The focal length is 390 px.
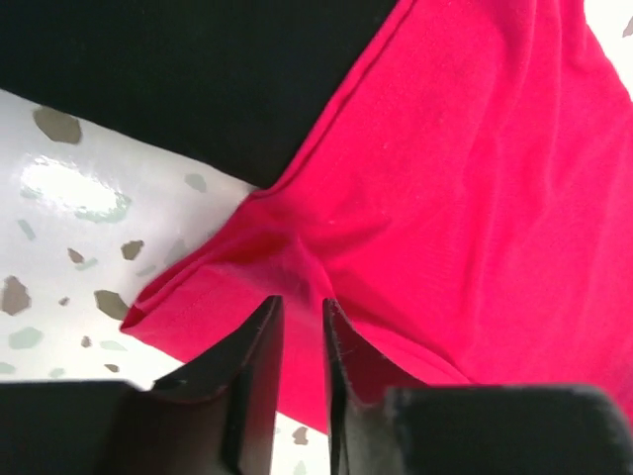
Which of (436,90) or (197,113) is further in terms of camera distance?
(436,90)

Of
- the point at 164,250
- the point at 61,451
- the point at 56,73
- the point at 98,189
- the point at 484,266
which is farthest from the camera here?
the point at 484,266

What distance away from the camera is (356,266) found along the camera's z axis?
0.24 m

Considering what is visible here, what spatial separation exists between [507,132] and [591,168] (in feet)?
0.29

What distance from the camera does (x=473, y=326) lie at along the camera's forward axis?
0.29 m

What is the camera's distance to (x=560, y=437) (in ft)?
0.10

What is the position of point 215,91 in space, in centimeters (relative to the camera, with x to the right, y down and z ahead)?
(-4.6, -6.4, 16.6)

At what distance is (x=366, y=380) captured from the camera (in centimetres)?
7.3

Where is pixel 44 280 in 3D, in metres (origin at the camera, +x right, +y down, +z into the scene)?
(-0.136, 0.019, 0.186)

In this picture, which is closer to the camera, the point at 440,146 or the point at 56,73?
the point at 56,73

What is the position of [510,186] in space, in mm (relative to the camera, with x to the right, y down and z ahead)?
(126, -36, 256)

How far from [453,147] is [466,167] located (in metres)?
0.04

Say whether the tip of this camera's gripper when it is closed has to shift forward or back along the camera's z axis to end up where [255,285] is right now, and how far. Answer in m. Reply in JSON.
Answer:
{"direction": "forward", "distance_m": 0.062}

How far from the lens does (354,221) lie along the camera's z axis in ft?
0.67

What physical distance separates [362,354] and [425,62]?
0.515 ft

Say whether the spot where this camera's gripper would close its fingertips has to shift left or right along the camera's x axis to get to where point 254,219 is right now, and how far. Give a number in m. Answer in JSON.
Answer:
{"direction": "left", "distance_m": 0.028}

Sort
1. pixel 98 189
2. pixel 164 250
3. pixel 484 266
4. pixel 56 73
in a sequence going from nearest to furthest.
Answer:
pixel 56 73 < pixel 98 189 < pixel 164 250 < pixel 484 266

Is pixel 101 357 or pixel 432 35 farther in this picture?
pixel 101 357

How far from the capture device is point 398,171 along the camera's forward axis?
0.654 feet

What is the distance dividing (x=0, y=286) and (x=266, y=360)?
0.521ft

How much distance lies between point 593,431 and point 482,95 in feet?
0.67

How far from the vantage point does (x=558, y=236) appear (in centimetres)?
29.3

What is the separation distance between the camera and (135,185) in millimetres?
185

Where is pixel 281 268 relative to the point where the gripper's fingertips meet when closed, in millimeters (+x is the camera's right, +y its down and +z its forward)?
(-14, -9, 62)

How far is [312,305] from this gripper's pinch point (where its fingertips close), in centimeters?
7.2

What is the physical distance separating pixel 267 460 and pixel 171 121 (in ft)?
0.45

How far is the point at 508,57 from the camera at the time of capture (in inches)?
7.94
